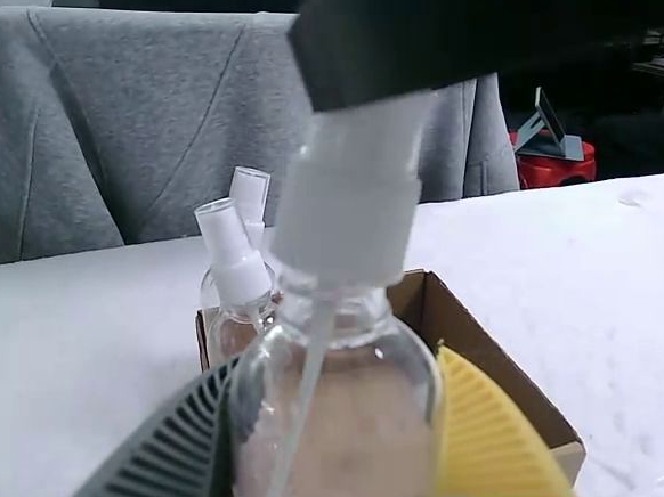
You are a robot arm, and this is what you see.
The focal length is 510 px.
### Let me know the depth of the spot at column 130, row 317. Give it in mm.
372 millimeters

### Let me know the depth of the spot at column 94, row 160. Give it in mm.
443 millimeters

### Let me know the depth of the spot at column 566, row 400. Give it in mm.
323 millimeters

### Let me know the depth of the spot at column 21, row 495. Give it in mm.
252 millimeters

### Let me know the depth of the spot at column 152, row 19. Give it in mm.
396 millimeters

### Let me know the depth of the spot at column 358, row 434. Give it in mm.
94 millimeters

